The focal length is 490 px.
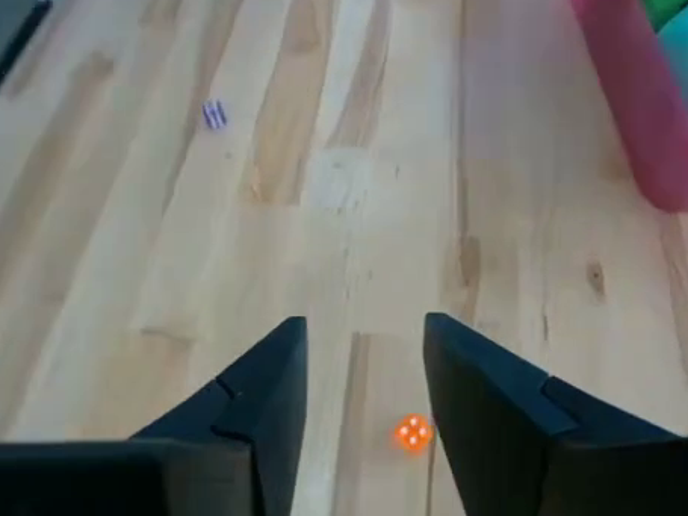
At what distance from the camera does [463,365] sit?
83 mm

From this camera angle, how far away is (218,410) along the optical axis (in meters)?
0.065

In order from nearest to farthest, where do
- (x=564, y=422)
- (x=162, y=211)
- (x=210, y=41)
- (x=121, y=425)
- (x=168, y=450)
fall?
1. (x=168, y=450)
2. (x=564, y=422)
3. (x=121, y=425)
4. (x=162, y=211)
5. (x=210, y=41)

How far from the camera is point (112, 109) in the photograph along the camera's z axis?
37.1cm

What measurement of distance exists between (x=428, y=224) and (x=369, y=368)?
94 millimetres

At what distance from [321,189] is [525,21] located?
210mm

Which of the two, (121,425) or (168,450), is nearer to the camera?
(168,450)

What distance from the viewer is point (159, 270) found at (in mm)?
298

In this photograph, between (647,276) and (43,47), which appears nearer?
(647,276)

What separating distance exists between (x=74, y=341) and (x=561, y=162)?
31.1 centimetres

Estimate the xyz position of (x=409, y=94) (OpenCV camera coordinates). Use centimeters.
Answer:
(4.5, -11.5, 34.9)

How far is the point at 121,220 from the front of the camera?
31.9cm

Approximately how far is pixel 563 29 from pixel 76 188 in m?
0.369

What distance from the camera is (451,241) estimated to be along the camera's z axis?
11.37 inches

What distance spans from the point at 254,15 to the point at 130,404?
0.321 metres

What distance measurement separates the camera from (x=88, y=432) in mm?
254

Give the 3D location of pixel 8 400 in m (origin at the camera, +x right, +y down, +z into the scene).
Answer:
(-0.187, 0.079, 0.266)

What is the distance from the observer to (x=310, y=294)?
28.1 cm

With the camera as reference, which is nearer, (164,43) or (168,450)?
(168,450)

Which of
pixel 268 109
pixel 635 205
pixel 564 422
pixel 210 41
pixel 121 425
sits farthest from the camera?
pixel 210 41

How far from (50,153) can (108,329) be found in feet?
0.527

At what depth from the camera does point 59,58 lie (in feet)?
1.340

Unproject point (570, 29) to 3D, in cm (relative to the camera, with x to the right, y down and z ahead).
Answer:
(16.6, -16.8, 36.5)
